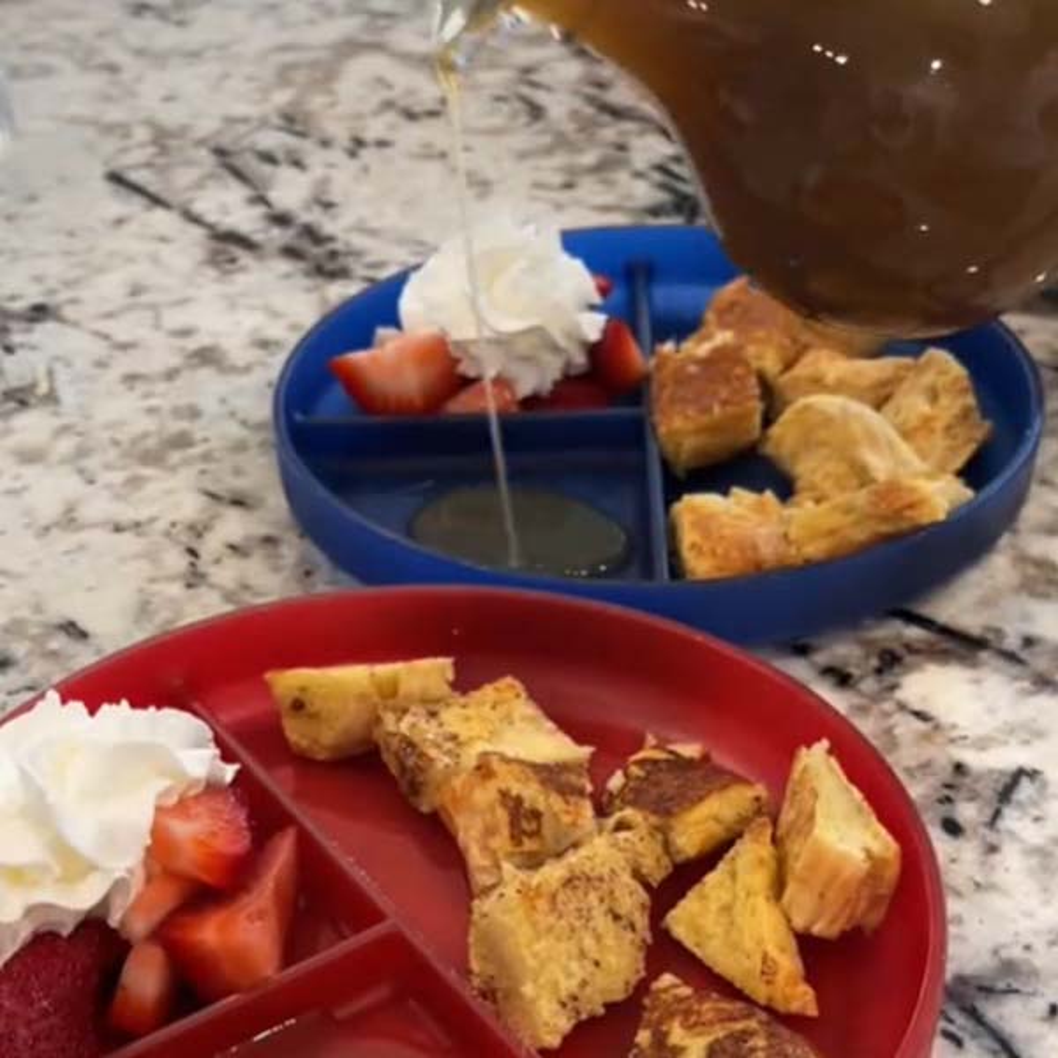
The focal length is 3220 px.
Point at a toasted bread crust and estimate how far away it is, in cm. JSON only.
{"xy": [746, 926], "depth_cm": 68.1}
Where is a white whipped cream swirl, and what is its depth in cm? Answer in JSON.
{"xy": [508, 305], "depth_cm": 90.3}
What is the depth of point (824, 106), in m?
0.63
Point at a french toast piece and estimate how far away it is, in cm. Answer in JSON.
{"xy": [468, 737], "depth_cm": 73.9}
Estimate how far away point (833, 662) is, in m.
0.79
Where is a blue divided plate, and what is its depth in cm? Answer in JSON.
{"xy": [623, 461], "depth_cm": 87.6}
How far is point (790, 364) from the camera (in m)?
0.90
